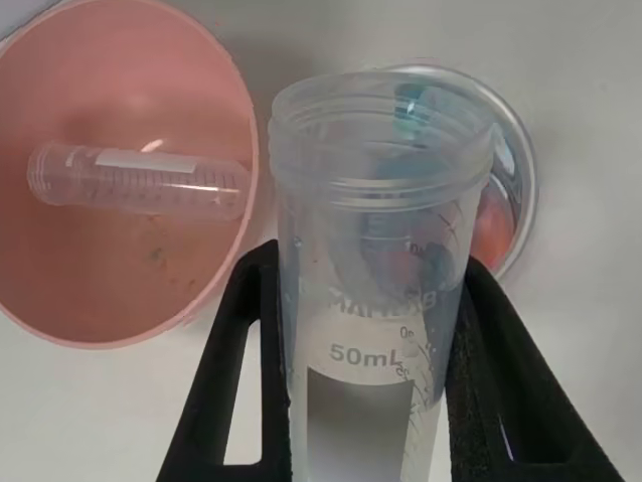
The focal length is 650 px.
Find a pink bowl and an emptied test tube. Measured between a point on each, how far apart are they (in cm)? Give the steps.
Pink bowl: at (113, 76), depth ≈ 31.3 cm
Emptied test tube: at (144, 182), depth ≈ 29.7 cm
Gap across the image ≈ 5.7 cm
Depth gap = 31.3 - 29.7 = 1.6 cm
Distance = sqrt(gap across the image^2 + depth gap^2) = sqrt(5.7^2 + 1.6^2) = 5.9 cm
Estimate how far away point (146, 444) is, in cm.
35.6
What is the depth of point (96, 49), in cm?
29.9
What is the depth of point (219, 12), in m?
0.341
